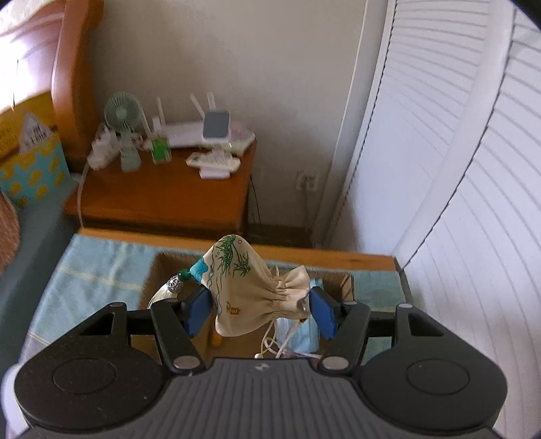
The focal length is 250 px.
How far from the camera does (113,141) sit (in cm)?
61.8

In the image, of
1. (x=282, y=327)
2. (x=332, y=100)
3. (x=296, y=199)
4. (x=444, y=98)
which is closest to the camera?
(x=282, y=327)

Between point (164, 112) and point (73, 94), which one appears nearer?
point (73, 94)

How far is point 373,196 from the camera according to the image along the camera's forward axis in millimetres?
617

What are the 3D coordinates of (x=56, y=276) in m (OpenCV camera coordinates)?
(-0.340, 0.074, 0.307)

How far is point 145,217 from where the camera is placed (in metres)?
0.497

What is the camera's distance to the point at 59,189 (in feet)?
1.863

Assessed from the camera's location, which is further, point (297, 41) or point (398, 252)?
point (297, 41)

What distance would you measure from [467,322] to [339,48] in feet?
2.382

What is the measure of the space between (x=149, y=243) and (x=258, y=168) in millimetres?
588

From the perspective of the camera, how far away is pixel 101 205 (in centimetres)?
50.7

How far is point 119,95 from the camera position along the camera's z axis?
1.599ft

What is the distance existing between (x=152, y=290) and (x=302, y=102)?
0.687m

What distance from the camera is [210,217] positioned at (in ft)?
1.656

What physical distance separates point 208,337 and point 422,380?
0.266m

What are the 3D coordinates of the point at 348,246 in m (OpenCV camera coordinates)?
(0.280, 0.050, 0.790)

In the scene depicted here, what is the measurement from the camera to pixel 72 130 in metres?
0.536

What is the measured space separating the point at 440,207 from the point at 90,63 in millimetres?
1025

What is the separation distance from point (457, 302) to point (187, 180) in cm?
59.0

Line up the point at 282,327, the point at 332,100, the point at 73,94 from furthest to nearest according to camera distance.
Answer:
the point at 332,100 → the point at 73,94 → the point at 282,327

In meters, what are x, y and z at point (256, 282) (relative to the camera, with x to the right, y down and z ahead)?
(-0.003, 0.027, 0.132)

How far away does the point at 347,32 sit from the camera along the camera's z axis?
51.7cm

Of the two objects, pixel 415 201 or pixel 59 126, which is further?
pixel 59 126
